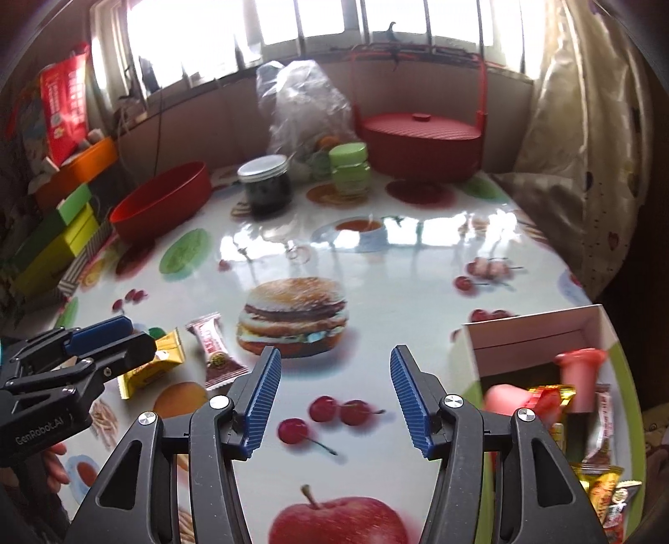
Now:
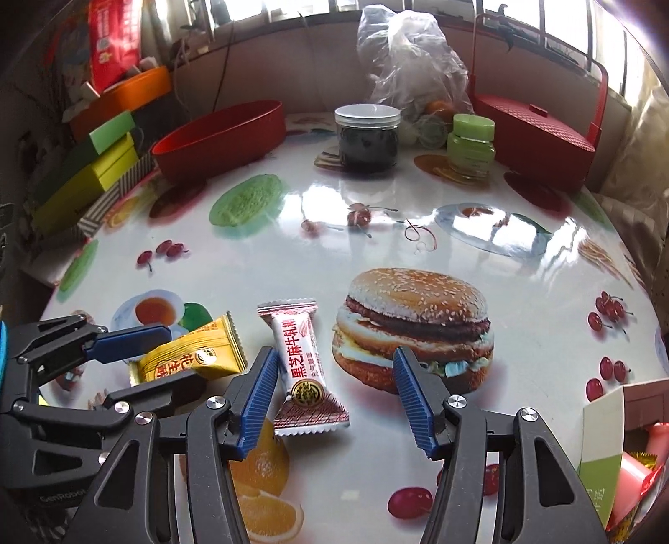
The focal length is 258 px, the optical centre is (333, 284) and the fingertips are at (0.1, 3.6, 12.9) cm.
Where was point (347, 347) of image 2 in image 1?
[245, 334]
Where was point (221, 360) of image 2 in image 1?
[171, 356]
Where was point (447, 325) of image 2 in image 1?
[310, 310]
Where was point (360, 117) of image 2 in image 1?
[254, 173]
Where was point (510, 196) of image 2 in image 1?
[386, 202]
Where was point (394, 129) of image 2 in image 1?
[283, 174]
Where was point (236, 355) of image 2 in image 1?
[180, 353]
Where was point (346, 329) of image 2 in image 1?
[245, 324]
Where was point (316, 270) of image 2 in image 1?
[229, 291]
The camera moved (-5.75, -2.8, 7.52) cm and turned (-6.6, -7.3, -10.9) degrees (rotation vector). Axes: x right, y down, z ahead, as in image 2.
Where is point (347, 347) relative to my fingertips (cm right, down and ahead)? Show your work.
Same point in image 1: (245, 334)
Lens distortion: too large to triangulate
Estimated depth ≈ 13.5 cm
Right of the camera = (x - centre x) × depth / focal length = (347 - 333) × 13.5 / 258 = 0.7 cm
Down from the camera = (y - centre y) × depth / focal length = (347 - 284) × 13.5 / 258 = 3.3 cm
From the fingertips = (right, down, depth) - fingertips = (0.7, 3.3, 13.5) - (0.1, 3.6, 12.9) = (0.6, -0.3, 0.6) cm
Is that point where the fingertips would close? maybe
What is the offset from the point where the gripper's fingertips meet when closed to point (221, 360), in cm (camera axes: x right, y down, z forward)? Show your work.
Same point in image 1: (171, 356)
Lens distortion: large, but it has little effect on this depth
Without the rotation = (171, 356) rotated by (6.6, 7.3, 10.9) degrees = (209, 295)
Disparity in y = 295 - 360 = -65 px
Pixels from centre = 295 - 284 = 11 px
Depth = (focal length × move down - pixels from centre × move ahead) / disparity = (258 × (-2.8) - 11 × 7.52) / (-65) = (-722.4 - 82.72) / (-65) = -805.12 / (-65) = 12.4 cm
Right of the camera ≈ -6.0 cm
Down from the camera ≈ 4.1 cm
From the fingertips = (right, down, depth) - fingertips = (-6.0, 4.1, 12.4) - (0.1, 3.6, 12.9) = (-6.1, 0.5, -0.5) cm
Is that point where the fingertips would close? no
